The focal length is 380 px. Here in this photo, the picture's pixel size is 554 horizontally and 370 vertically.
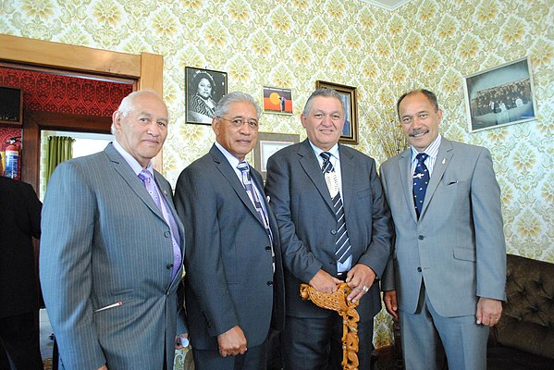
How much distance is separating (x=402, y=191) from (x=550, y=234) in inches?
50.8

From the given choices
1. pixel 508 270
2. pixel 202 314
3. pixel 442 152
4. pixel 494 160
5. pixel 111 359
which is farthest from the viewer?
pixel 494 160

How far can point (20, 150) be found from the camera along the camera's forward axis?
4540mm

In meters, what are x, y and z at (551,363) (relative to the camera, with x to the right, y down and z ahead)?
(1.34, 0.87, 1.87)

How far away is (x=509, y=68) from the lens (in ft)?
8.78

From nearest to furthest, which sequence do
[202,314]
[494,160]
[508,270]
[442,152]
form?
[202,314], [442,152], [508,270], [494,160]

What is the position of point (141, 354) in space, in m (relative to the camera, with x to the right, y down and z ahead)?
(-0.45, 0.56, 1.27)

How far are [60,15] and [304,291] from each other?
2.11 metres

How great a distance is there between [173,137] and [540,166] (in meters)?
2.42

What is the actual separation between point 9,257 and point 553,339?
3228 millimetres

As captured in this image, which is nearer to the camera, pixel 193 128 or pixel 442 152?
pixel 442 152

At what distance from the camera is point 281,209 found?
179 centimetres

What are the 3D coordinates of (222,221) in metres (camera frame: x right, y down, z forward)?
(-0.23, 0.15, 1.59)

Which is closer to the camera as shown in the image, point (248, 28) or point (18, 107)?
point (248, 28)

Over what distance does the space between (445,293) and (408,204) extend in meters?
0.43

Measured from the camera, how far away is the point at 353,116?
329cm

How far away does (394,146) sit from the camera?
3390 millimetres

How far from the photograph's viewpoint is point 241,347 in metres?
1.50

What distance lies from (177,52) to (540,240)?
2706 mm

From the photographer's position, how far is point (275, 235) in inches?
67.7

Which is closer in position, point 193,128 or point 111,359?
point 111,359

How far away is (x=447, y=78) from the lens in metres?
3.15

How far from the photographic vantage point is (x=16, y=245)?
255 cm
